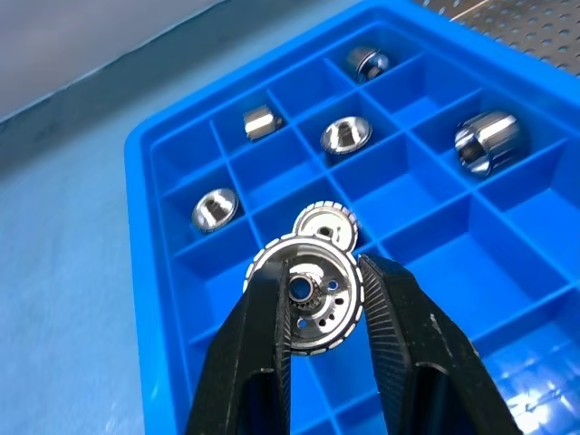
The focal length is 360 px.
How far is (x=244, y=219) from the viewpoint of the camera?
207 mm

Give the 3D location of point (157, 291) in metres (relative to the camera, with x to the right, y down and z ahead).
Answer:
(-0.064, 0.034, 0.170)

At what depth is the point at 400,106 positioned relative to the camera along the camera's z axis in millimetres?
257

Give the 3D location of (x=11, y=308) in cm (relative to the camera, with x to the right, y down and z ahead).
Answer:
(-22.7, 7.1, 28.5)

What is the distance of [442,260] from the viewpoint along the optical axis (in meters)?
0.19

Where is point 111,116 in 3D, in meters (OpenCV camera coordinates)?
(-0.212, -0.125, 0.417)

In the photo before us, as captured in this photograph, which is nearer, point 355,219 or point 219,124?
point 355,219

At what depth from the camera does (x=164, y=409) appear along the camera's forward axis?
13.6 cm

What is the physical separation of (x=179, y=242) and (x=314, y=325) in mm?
144

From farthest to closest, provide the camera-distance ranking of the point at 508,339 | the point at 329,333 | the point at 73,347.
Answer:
the point at 73,347, the point at 508,339, the point at 329,333

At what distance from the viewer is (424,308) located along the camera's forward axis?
72mm

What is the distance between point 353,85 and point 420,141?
0.253 feet

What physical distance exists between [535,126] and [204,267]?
19.8cm

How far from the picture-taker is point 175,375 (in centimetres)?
14.6

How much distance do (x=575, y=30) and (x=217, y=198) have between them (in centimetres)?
29.5

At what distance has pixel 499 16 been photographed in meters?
0.30

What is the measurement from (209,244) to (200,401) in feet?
0.51

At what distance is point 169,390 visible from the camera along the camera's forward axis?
13.9 centimetres

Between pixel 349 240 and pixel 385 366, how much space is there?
12.1 cm

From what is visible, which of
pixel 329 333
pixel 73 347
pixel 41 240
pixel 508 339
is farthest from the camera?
pixel 41 240

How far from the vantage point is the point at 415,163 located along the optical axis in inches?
8.50

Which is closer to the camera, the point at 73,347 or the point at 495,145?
the point at 495,145

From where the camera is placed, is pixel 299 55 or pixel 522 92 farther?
pixel 299 55
